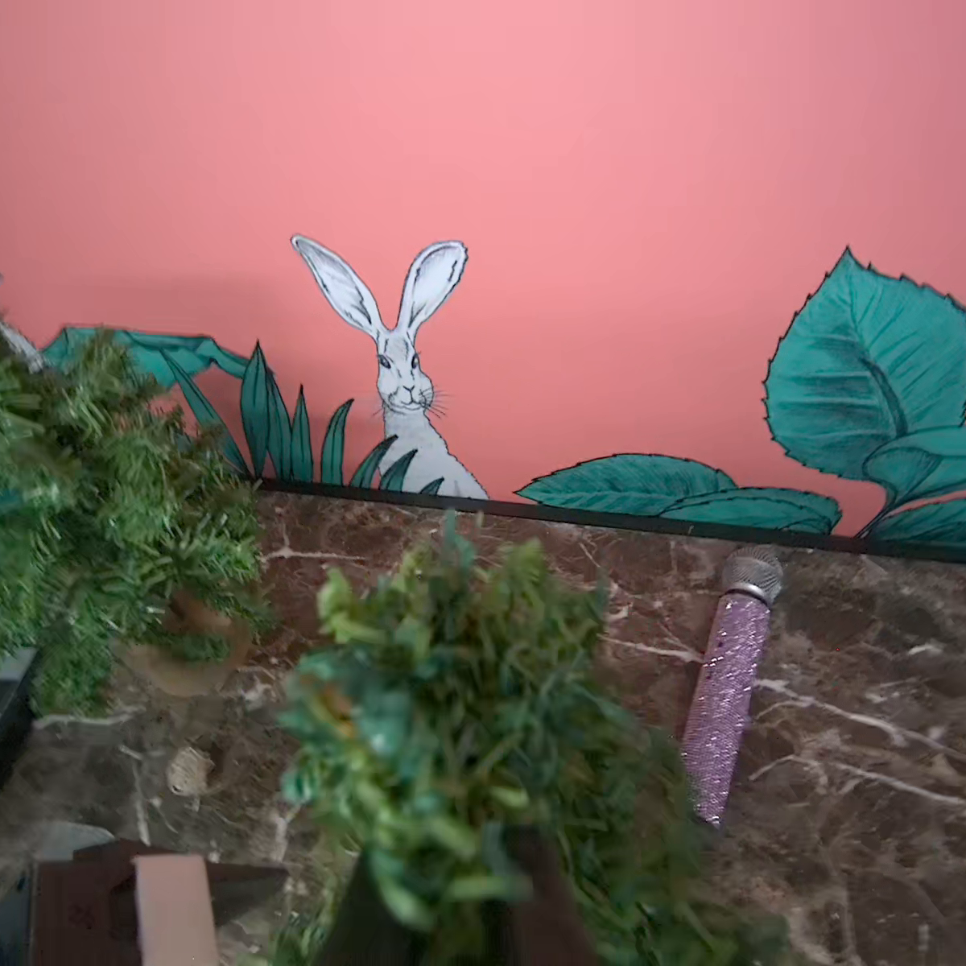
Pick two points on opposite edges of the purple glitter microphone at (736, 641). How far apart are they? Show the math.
Physical span ≈ 22.7 cm
Edges: (696, 812), (759, 546)
Span in pixels = √((759 - 696)² + (812 - 546)²) = 273 px
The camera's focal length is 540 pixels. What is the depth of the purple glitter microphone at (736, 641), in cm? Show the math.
Distance from the camera = focal length × physical span / span in pixels = 540 × 22.7 / 273 = 44.9 cm
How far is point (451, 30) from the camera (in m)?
0.372
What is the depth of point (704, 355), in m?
0.486
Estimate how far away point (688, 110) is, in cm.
37.0
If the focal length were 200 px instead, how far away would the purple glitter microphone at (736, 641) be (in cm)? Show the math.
Distance from the camera = focal length × physical span / span in pixels = 200 × 22.7 / 273 = 16.6 cm
